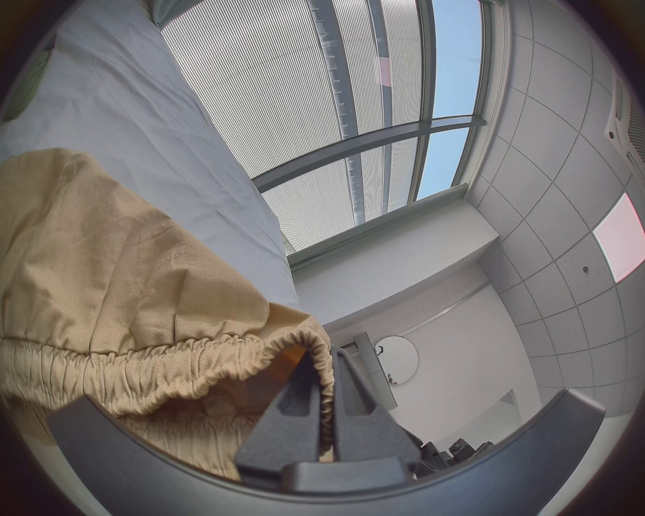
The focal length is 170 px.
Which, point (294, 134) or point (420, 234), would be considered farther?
point (420, 234)

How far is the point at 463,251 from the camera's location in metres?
1.829

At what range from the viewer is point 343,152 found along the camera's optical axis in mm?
1224

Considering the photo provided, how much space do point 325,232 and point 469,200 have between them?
2.305m

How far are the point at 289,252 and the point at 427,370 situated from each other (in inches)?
97.57

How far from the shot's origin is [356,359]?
76.58 inches

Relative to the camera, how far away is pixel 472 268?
7.677 ft

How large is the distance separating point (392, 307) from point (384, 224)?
120.6 cm

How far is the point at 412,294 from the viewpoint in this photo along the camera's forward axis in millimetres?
2147

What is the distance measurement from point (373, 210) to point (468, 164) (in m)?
1.639

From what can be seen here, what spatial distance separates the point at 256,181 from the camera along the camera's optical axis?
4.183 feet

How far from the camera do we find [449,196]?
6.748 ft

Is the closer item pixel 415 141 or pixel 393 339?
pixel 415 141

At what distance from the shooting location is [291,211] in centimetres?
157.5

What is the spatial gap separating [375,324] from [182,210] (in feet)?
8.202

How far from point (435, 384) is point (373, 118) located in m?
3.231

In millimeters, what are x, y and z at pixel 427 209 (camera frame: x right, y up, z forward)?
(1433, 665, 2114)

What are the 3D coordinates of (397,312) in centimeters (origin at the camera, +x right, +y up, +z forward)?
(108.2, -78.6, 233.3)

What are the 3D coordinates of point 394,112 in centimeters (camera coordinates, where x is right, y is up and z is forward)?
(61.9, 125.0, 114.9)

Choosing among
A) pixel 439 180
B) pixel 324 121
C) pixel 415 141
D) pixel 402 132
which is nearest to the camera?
pixel 324 121

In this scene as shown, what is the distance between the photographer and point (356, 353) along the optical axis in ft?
6.640

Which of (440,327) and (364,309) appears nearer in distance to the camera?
(364,309)

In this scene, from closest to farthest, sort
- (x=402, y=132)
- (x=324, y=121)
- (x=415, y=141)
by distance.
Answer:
(x=324, y=121) < (x=402, y=132) < (x=415, y=141)
